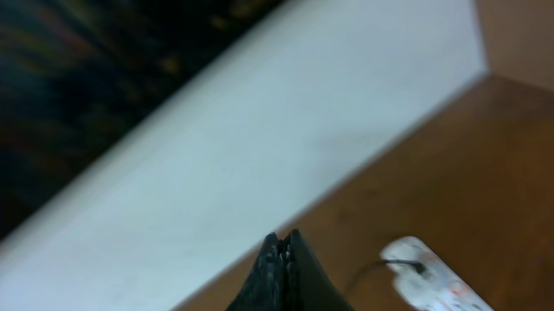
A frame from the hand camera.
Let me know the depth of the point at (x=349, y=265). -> 52.7 cm.
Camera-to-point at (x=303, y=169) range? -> 59.8 cm.
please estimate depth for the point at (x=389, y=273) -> 48.0 cm.
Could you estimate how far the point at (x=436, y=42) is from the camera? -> 55.4 cm.
